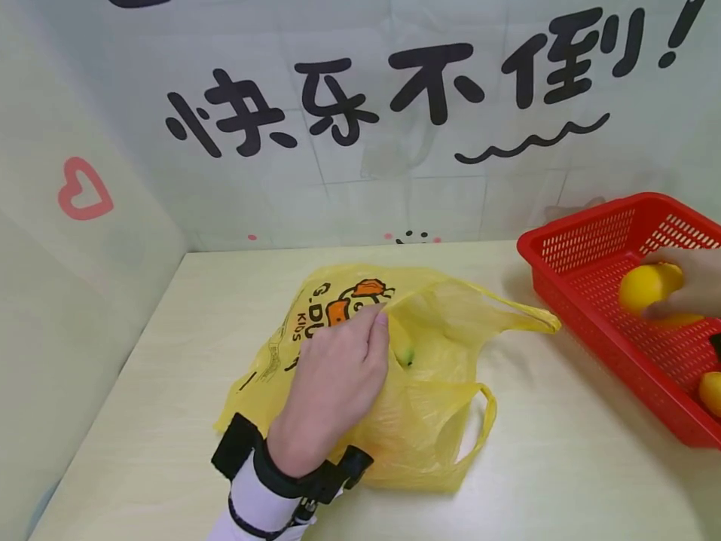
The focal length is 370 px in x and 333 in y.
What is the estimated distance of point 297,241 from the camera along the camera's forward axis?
26.54 inches

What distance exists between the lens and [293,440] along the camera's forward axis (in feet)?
0.883

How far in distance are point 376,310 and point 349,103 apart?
301 mm

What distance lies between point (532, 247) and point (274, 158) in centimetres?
38.0

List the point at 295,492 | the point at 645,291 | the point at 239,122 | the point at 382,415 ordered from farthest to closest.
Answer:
the point at 239,122, the point at 645,291, the point at 382,415, the point at 295,492

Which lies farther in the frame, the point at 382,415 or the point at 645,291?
the point at 645,291

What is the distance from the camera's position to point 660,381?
32.2 cm

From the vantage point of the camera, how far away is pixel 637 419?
39.3 centimetres

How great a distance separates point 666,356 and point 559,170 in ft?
1.039

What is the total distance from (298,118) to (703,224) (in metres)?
0.572

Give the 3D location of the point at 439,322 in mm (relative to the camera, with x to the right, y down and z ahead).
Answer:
(109, 79, 506)

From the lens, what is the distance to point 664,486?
1.144 ft

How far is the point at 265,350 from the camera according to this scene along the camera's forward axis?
0.481 meters

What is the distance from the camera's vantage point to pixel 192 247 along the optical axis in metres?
0.707

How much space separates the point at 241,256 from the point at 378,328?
446 mm

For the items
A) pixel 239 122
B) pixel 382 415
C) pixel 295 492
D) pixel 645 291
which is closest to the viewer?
pixel 295 492

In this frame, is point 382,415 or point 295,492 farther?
point 382,415

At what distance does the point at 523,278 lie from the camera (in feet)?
1.816

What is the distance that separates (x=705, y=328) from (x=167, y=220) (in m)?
0.815

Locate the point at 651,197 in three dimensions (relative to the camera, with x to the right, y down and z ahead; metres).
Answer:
(0.418, -0.117, 0.488)

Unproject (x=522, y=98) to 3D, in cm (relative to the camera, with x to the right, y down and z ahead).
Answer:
(19.6, -23.1, 42.8)

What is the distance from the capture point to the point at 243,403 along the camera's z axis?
16.99 inches

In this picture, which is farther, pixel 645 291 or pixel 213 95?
pixel 213 95
